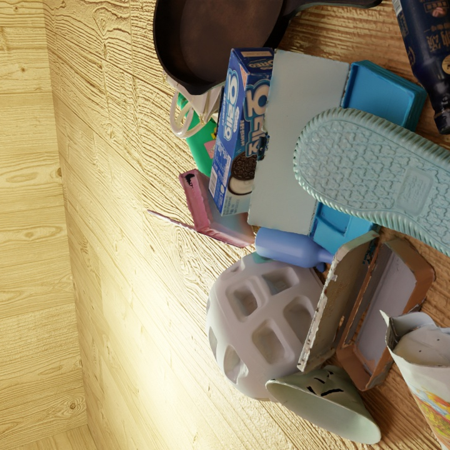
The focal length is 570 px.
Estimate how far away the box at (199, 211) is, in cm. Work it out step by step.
Edges: (149, 209), (244, 247)
Real size ≈ 16.1 cm
Apparent size = √((244 - 149)² + (247 - 209)²) = 102 px
Depth = focal length × real size / apparent size = 570 × 16.1 / 102 = 90.0 cm
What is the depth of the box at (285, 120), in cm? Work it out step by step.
Edges: (374, 63), (311, 240)
Real size ≈ 22.6 cm
Apparent size = √((374 - 311)² + (240 - 63)²) = 188 px
Depth = focal length × real size / apparent size = 570 × 22.6 / 188 = 68.5 cm
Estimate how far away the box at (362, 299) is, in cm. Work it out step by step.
Edges: (374, 231), (311, 370)
Real size ≈ 18.7 cm
Apparent size = √((374 - 311)² + (370 - 231)²) = 153 px
Depth = focal length × real size / apparent size = 570 × 18.7 / 153 = 69.7 cm
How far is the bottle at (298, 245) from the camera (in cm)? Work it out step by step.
Edges: (255, 239), (332, 258)
Real size ≈ 11.1 cm
Apparent size = √((332 - 255)² + (258 - 239)²) = 79 px
Depth = focal length × real size / apparent size = 570 × 11.1 / 79 = 80.1 cm
